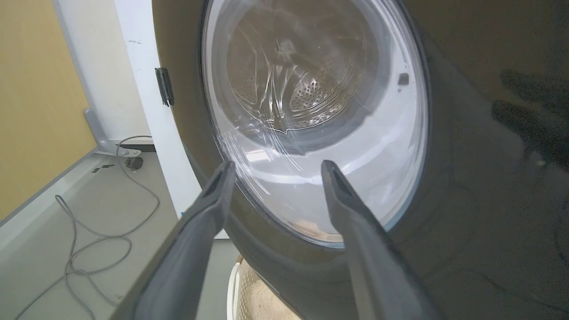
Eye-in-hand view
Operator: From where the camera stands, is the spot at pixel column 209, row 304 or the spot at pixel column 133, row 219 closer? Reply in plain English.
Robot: The spot at pixel column 209, row 304.
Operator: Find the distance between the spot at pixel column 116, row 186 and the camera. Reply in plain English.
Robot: About 0.853 m from the camera.
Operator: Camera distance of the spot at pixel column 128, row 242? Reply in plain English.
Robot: About 0.638 m.
